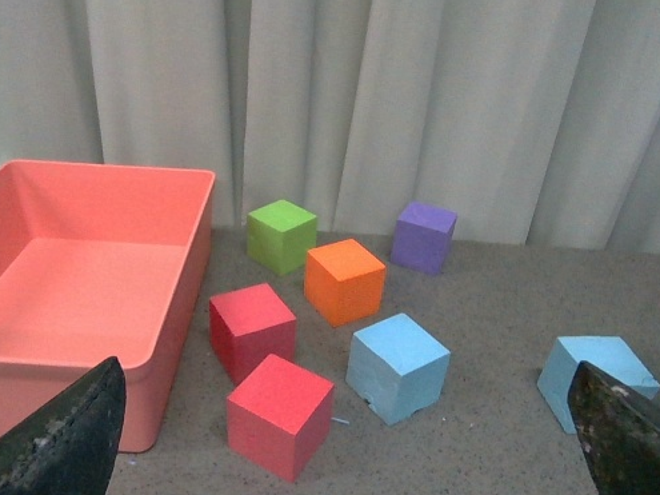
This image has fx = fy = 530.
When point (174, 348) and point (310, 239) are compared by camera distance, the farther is point (310, 239).
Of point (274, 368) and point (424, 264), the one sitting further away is point (424, 264).
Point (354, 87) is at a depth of 64.8 cm.
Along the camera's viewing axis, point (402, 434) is 43.7 cm out.
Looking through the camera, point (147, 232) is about 64.4 cm away.
